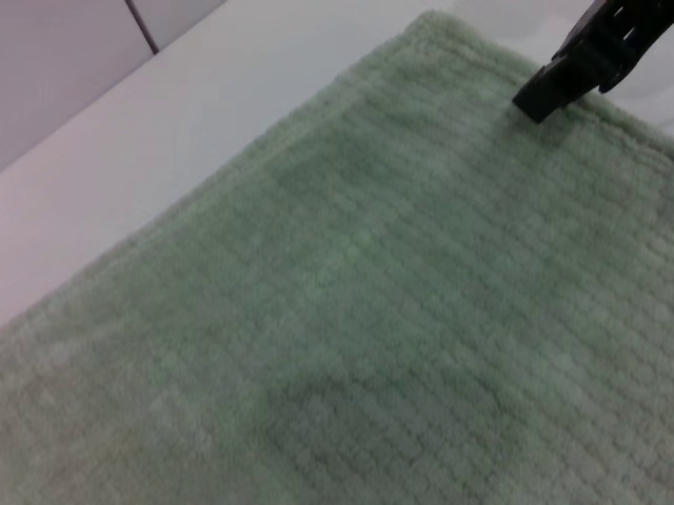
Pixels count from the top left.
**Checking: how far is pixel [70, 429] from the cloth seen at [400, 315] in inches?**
I'd say 6.2 in.

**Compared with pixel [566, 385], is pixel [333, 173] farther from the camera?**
Yes

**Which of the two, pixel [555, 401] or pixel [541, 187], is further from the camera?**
Pixel [541, 187], I'd say.

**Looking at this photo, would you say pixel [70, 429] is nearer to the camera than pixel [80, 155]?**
Yes

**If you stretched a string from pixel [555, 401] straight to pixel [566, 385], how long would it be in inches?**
0.3 in

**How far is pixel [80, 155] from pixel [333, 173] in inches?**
Around 6.3 in.

